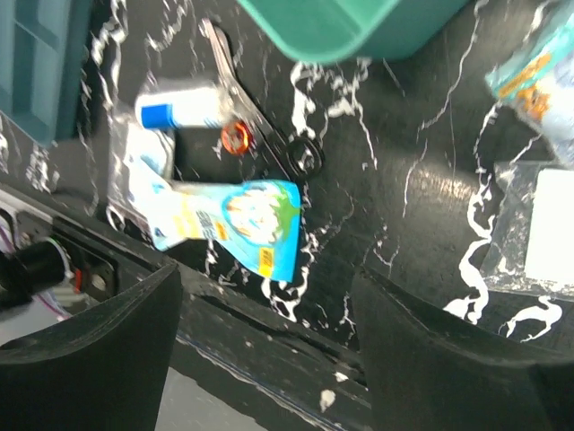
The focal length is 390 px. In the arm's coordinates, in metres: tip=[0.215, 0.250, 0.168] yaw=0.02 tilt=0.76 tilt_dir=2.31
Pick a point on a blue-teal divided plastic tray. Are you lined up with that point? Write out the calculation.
Blue-teal divided plastic tray: pixel (25, 33)
Going straight down, the gripper lands at: (380, 186)
Error right in the image ≈ -0.367 m
Error up in the image ≈ 0.118 m
Image right, in the arm's axes = (cos(yaw), sin(yaw)) = (cos(0.02), sin(0.02)) = (1.000, 0.020)
Image up, in the arm's axes = (-sin(yaw), cos(yaw)) = (-0.020, 1.000)
Move = error right × image right + error up × image up = -0.367 × (1.000, 0.020) + 0.118 × (-0.020, 1.000) = (-0.369, 0.111) m
Target = tip + move = (0.215, 0.250) + (-0.369, 0.111) = (-0.154, 0.361) m
Length of the move = √((-0.369)² + 0.111²) = 0.385 m
Lined up (within 0.02 m)? 0.385 ≥ 0.02, so no
